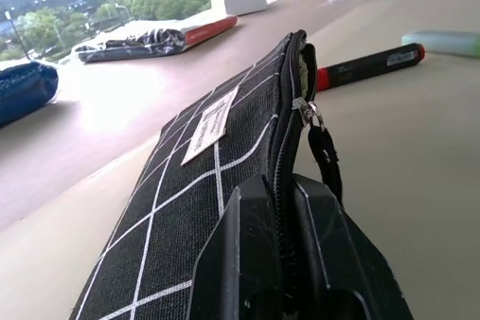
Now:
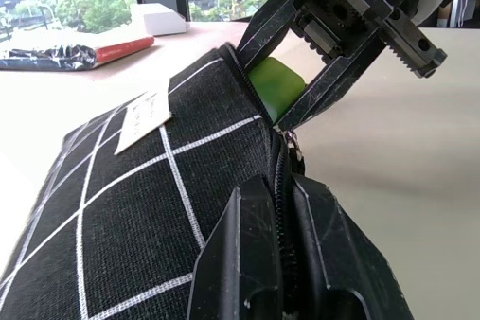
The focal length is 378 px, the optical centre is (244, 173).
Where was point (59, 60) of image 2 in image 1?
[150, 46]
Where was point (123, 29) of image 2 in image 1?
[203, 14]
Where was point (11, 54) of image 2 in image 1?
[108, 45]
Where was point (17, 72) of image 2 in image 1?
[113, 62]
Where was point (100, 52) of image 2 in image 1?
[189, 35]
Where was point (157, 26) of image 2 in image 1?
[237, 5]
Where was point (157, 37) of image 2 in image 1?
[239, 16]
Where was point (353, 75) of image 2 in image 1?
moved
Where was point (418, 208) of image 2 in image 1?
out of view
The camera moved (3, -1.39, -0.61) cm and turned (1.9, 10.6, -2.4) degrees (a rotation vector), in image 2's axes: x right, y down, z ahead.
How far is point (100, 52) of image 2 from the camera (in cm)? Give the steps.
Same point in image 1: (189, 35)
Lens distortion: small
Without the rotation = (189, 35) rotated by (-1.9, -10.6, 2.4) degrees = (122, 40)
Shift in x = 122 - 100 = 22 px
Pixels from centre = 122 - 244 = -122 px
Depth = (focal length * move right - pixels from centre * move ahead) / shift = (378 * 3 - (-122) * (-0.61)) / 22 = (1134 - 74.42) / 22 = 1059.58 / 22 = 48.2 cm
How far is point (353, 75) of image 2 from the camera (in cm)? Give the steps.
Same point in image 1: it moved, so can't triangulate
Depth: about 16.8 cm
